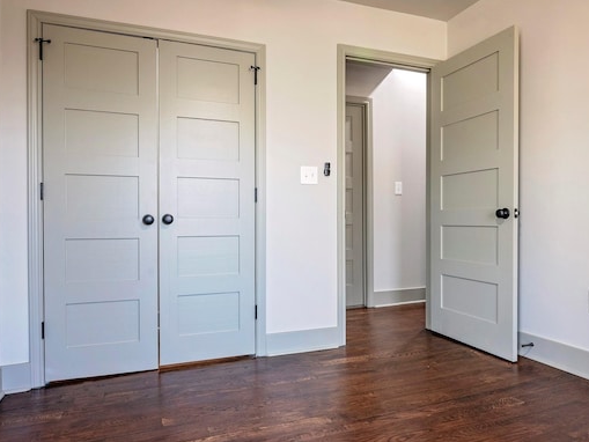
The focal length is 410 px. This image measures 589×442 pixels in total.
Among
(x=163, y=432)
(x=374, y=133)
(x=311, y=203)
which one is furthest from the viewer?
(x=374, y=133)

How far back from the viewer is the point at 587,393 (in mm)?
1945

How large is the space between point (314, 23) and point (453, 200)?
5.04 ft

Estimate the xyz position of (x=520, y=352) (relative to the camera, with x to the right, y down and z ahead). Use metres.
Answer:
(1.41, 0.82, 2.50)

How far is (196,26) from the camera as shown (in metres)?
2.48

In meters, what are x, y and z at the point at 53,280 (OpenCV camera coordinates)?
(-1.28, 0.32, 2.23)

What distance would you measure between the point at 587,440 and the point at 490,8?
2578 mm

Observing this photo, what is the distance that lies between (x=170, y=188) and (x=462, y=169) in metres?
1.92

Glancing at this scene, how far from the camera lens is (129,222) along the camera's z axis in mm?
2350

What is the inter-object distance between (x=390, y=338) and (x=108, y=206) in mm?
2071

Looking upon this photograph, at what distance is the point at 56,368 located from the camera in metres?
2.23

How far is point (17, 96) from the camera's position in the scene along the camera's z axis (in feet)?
7.12

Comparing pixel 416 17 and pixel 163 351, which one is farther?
pixel 416 17

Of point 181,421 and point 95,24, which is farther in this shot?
point 95,24

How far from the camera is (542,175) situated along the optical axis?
7.83ft

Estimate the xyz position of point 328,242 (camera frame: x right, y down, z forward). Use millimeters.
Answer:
(229, 146, 2763)

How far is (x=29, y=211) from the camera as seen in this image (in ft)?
7.18

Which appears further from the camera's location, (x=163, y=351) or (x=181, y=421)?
(x=163, y=351)

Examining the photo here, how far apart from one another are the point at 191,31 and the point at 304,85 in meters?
0.75

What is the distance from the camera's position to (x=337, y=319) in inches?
109

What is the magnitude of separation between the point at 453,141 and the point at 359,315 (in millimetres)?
1721

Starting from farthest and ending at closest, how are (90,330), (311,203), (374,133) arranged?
(374,133)
(311,203)
(90,330)

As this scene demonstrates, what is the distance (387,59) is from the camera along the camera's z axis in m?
2.92
